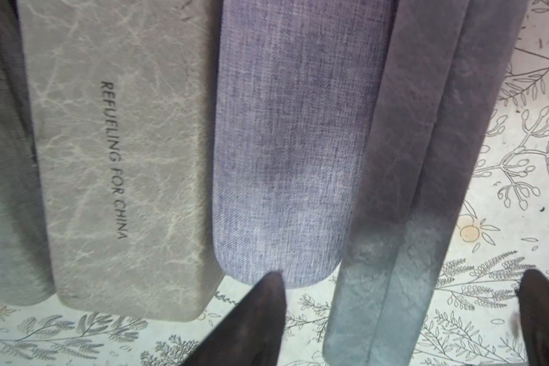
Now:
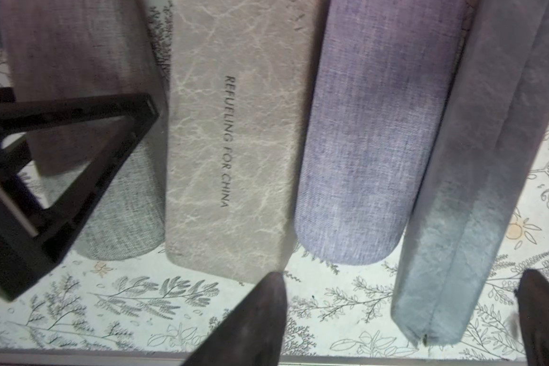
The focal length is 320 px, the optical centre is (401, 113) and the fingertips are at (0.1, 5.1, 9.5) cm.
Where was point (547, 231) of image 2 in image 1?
[505, 231]
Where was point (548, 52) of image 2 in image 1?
[481, 37]
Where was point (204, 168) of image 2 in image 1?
[90, 194]
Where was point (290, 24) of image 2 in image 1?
[175, 13]
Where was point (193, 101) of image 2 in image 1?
[62, 114]
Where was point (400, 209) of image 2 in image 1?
[337, 224]
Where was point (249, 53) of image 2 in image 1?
[127, 52]
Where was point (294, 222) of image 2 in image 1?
[213, 248]
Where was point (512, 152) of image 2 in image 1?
[446, 161]
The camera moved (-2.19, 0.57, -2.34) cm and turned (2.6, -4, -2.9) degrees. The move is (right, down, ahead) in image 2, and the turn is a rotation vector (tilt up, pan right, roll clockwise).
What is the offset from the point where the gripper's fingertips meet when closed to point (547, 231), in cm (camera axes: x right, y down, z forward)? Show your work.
In image 1: (505, 231)
Lens distortion: small
Corrected for the turn = (505, 231) rotated by (-2.6, 4, 2.9) degrees = (526, 257)
Parallax in y = 257 − 231 = 26 px
Pixels from centre = 257 − 113 = 144 px
Depth = (focal length × move down − pixels from centre × move ahead) / parallax = (320 × 0.57 − 144 × (-2.34)) / 26 = (182.4 − (-336.96)) / 26 = 519.36 / 26 = 20.0 cm
Right of the camera ≈ 9.2 cm
Down from the camera ≈ 6.9 cm
From the fingertips = (right, down, depth) − fingertips = (9.2, 6.9, 20.0) − (0.1, 5.1, 9.5) = (9.1, 1.8, 10.5) cm
Is that point where the fingertips would close? no
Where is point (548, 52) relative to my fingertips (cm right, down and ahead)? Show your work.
In image 1: (481, 37)
Lens distortion: small
Corrected for the turn = (481, 37) rotated by (-2.6, 4, 2.9) degrees = (508, 56)
Parallax in x = 508 − 548 = -40 px
Pixels from centre = 508 − 401 = 107 px
Depth = (focal length × move right − pixels from centre × move ahead) / parallax = (320 × (-2.19) − 107 × (-2.34)) / (-40) = (-700.8 − (-250.38)) / (-40) = -450.42 / (-40) = 11.3 cm
Right of the camera ≈ 5.2 cm
Down from the camera ≈ -2.0 cm
From the fingertips = (right, down, depth) − fingertips = (5.2, -2.0, 11.3) − (0.1, 5.1, 9.5) = (5.1, -7.1, 1.8) cm
Is that point where the fingertips would close? no
